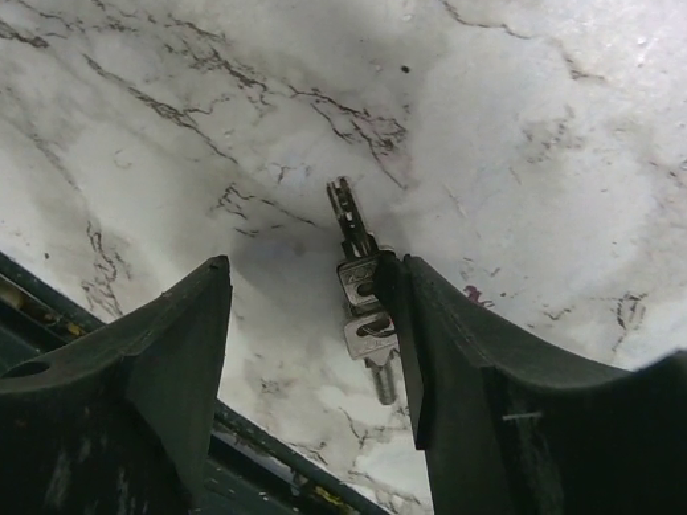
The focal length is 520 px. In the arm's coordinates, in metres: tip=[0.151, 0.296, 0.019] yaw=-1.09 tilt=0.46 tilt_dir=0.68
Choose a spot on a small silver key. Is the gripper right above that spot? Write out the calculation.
Small silver key: at (371, 330)
Going straight down, the gripper lands at: (317, 257)
Gap right in the picture ≈ 0.017 m
Gap up in the picture ≈ -0.024 m
Picture right, in the arm's axes = (cos(yaw), sin(yaw)) = (cos(-1.09), sin(-1.09)) = (0.462, -0.887)
Picture up, in the arm's axes = (-sin(yaw), cos(yaw)) = (0.887, 0.462)
Move = gap right · picture right + gap up · picture up = 0.017 · (0.462, -0.887) + (-0.024) · (0.887, 0.462) = (-0.013, -0.026) m
New position = tip + move = (0.151, 0.296) + (-0.013, -0.026) = (0.138, 0.270) m
Length of the move = √((-0.013)² + (-0.026)²) = 0.029 m
Lined up (within 0.02 m)? 0.029 ≥ 0.02, so no
